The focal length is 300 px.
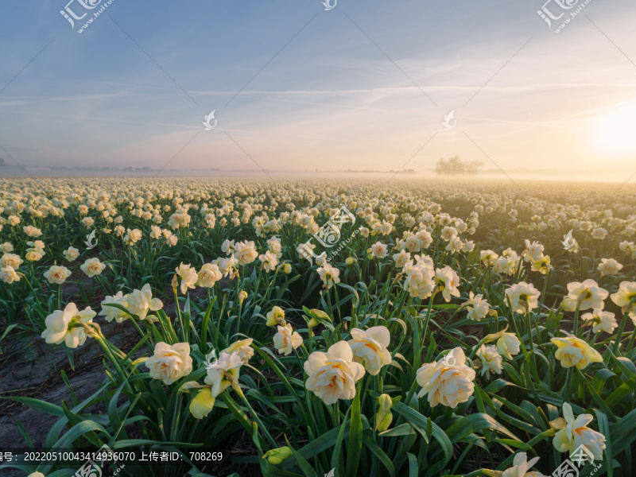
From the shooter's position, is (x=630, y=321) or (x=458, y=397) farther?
(x=630, y=321)

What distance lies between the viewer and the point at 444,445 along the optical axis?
4.44 feet

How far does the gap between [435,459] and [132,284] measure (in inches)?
198

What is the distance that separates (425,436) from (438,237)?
5.09 m

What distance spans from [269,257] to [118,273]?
11.9 ft

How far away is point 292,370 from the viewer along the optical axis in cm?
286

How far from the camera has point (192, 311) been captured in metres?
4.16

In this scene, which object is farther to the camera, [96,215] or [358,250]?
[96,215]

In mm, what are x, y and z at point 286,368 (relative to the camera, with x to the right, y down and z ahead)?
(-286, 1215, 2859)

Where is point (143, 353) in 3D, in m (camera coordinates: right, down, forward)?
(-1.93, 1.28, 3.48)

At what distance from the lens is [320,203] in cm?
974

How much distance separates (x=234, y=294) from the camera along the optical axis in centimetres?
390

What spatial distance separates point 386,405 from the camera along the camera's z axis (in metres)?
1.30

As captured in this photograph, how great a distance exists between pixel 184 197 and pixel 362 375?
13.0 metres

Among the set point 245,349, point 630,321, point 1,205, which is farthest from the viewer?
point 1,205

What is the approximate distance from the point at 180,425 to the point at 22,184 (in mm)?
23819

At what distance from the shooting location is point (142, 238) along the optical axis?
7.26 m

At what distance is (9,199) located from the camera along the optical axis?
9.84 meters

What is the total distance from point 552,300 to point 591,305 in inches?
142

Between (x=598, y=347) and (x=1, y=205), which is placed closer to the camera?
(x=598, y=347)

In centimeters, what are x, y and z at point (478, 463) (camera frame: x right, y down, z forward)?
(92, 129, 170)

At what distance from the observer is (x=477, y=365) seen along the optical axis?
74.9 inches

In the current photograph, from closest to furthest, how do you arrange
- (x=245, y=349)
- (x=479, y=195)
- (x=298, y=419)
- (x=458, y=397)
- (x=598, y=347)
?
(x=458, y=397)
(x=245, y=349)
(x=298, y=419)
(x=598, y=347)
(x=479, y=195)
